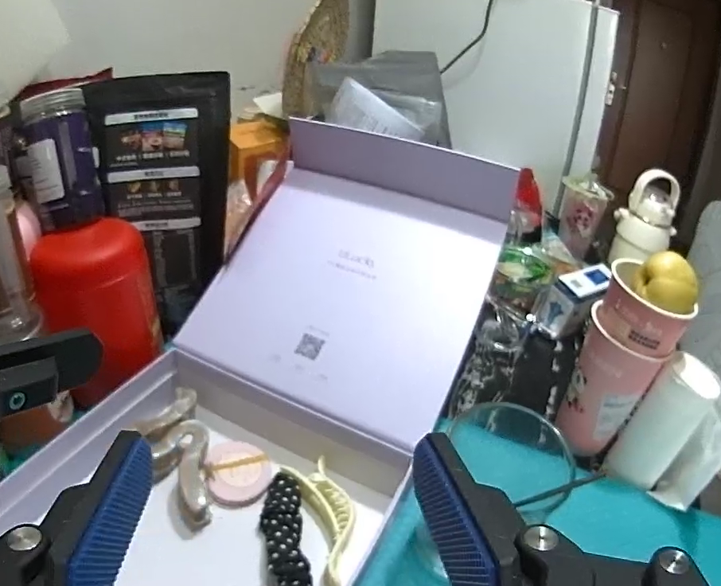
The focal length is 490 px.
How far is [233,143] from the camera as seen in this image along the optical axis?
602 mm

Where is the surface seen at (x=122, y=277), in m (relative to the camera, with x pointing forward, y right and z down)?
(0.344, -0.181, -0.013)

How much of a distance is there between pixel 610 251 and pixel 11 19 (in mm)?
897

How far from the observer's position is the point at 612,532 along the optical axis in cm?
33.5

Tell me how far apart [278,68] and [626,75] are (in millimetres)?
3303

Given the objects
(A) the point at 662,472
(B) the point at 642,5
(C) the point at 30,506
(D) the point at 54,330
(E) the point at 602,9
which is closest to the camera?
(C) the point at 30,506

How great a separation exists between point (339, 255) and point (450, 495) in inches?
13.17

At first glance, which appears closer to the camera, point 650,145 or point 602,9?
point 602,9

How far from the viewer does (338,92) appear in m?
0.617

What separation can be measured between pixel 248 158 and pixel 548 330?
17.38 inches

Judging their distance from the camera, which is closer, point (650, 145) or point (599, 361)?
point (599, 361)

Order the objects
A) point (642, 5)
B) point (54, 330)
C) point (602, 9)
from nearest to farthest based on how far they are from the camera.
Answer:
1. point (54, 330)
2. point (602, 9)
3. point (642, 5)

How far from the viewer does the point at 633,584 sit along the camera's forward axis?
0.071m

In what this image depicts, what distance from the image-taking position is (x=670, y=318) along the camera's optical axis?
1.066ft

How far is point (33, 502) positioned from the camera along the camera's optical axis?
0.879 feet

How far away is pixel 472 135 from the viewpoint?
980 mm

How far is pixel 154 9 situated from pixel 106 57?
0.342 feet

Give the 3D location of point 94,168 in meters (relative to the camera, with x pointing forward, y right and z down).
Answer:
(0.366, -0.225, -0.110)

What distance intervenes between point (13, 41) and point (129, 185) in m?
0.194

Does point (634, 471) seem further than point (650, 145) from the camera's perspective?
No

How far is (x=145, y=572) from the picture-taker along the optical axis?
26.6 cm

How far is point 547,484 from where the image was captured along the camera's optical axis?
28.2 cm

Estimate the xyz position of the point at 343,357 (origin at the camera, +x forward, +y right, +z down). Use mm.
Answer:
(371, -13, 49)
